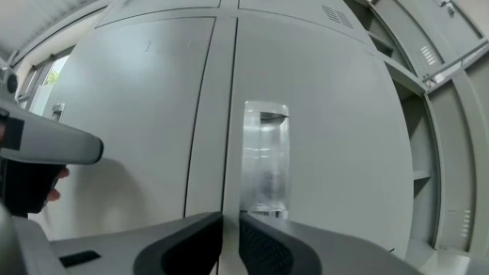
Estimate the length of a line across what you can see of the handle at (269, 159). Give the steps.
True size ≈ 4.2 cm
Opposite edges: (241, 158), (288, 160)
Apparent size = √((288 - 241)² + (160 - 158)²) = 47 px
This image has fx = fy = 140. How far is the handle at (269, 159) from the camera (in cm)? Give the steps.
Distance from the camera = focal length · true size / apparent size = 140 · 4.2 / 47 = 12.5 cm
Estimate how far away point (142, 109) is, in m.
0.122
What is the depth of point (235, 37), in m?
0.157
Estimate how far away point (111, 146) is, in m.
0.116
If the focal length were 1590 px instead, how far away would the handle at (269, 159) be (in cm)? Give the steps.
Distance from the camera = focal length · true size / apparent size = 1590 · 4.2 / 47 = 142.1 cm
